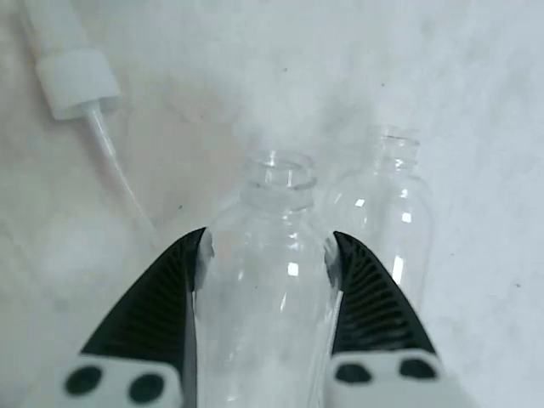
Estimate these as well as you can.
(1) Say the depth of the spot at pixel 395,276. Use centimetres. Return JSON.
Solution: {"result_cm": 17.1}
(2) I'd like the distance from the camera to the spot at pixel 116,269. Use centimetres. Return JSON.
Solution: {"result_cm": 15.8}
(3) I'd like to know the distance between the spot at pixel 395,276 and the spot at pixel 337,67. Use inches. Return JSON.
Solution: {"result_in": 3.7}
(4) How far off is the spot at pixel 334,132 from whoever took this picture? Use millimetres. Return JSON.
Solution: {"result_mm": 159}
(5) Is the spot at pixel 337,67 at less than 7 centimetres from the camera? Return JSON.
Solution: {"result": false}
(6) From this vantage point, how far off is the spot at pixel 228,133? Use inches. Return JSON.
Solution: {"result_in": 6.1}
